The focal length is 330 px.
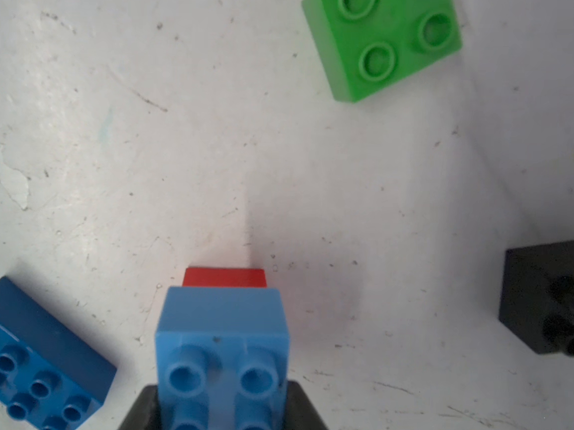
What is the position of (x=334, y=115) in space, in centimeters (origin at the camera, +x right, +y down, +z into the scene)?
(1.5, -3.2, 12.2)

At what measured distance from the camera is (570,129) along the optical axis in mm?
137

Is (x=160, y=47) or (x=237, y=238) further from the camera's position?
(x=237, y=238)

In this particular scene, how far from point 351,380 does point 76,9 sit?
17.6cm

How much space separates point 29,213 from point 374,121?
0.13 meters

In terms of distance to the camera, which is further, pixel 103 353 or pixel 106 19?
pixel 103 353

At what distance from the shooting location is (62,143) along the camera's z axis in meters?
0.11

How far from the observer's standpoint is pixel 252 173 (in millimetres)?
124

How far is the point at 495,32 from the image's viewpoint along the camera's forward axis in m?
0.12

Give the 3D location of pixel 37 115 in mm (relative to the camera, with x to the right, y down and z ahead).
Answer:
(-89, -33, 104)

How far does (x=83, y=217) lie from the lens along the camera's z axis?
11.8 cm

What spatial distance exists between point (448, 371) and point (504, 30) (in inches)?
5.02

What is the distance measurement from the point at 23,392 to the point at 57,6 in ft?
0.45

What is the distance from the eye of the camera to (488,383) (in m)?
0.17

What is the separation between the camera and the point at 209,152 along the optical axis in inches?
4.66

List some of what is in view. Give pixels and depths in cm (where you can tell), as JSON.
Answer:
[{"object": "black brick", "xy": [572, 297], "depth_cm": 13.3}, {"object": "green brick", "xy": [384, 18], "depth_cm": 9.8}, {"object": "light blue brick", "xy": [221, 385], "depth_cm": 7.4}, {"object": "red brick", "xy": [223, 277]}]

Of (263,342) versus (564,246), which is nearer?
(263,342)

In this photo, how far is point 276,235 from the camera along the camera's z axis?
0.13 m
